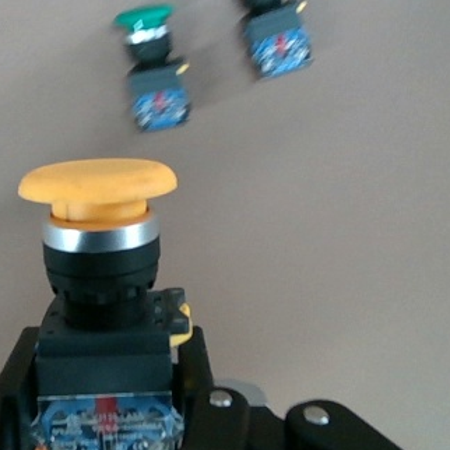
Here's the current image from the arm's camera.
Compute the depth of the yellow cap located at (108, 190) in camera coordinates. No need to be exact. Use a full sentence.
Looking through the camera, the yellow cap located at (108, 190) is about 13cm away.
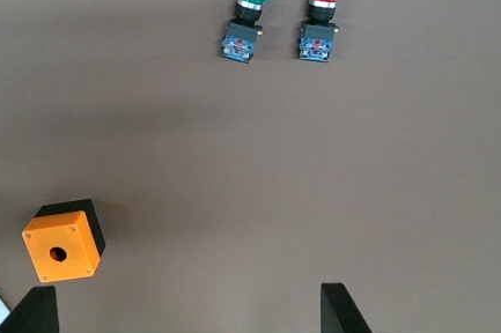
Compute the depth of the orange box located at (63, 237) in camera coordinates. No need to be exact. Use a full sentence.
Looking through the camera, the orange box located at (63, 237) is about 55cm away.
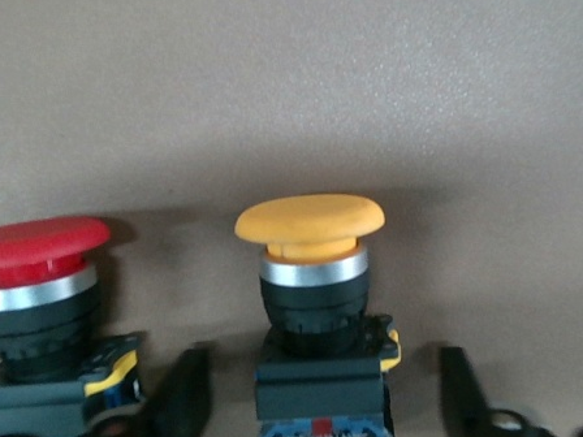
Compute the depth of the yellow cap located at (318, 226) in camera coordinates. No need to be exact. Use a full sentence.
Looking through the camera, the yellow cap located at (318, 226) is about 13cm away.
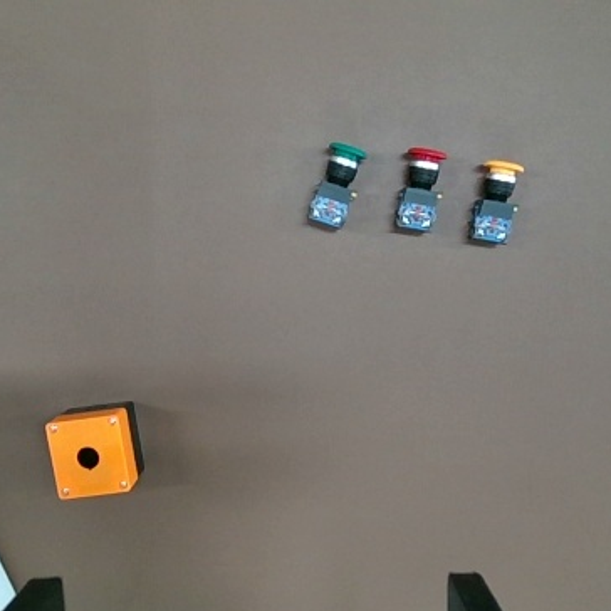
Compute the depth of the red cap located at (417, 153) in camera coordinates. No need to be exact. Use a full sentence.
Looking through the camera, the red cap located at (417, 153) is about 63cm away.
